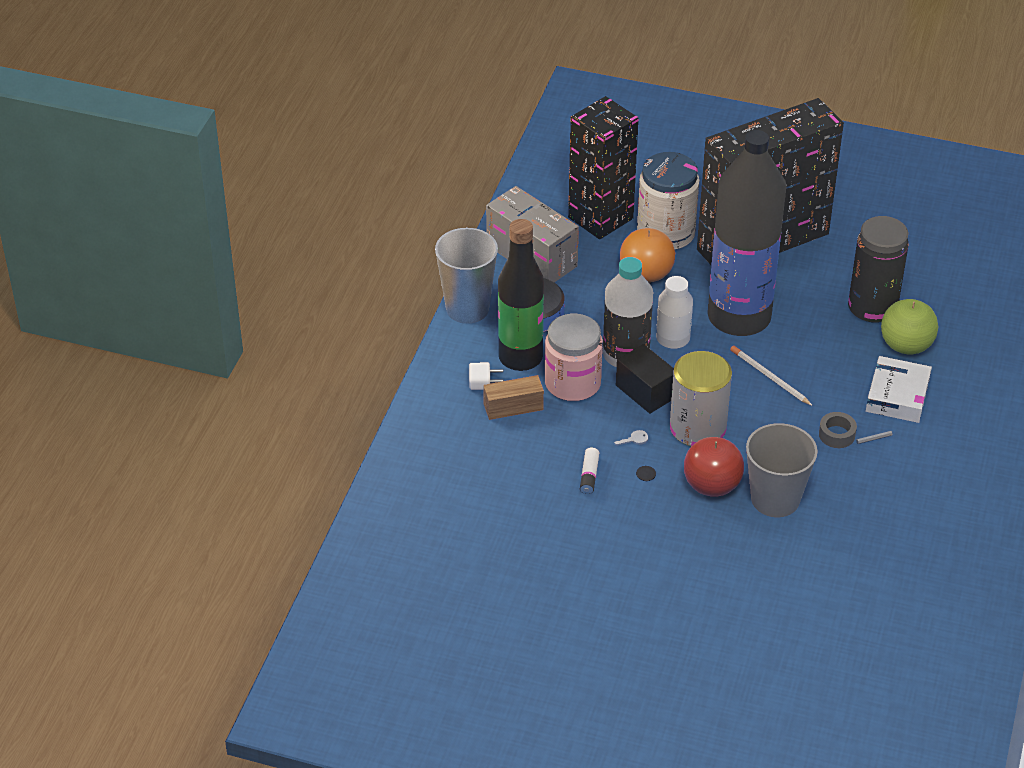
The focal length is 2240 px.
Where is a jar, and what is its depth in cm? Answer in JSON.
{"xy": [669, 196], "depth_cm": 310.1}
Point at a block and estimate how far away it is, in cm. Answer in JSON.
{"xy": [645, 378], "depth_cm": 292.6}
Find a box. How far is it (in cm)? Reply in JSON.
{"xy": [898, 389], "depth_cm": 294.5}
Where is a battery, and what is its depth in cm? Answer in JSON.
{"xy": [589, 471], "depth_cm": 285.4}
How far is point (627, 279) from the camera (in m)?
2.920
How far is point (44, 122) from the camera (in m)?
3.904
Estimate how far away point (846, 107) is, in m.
4.814
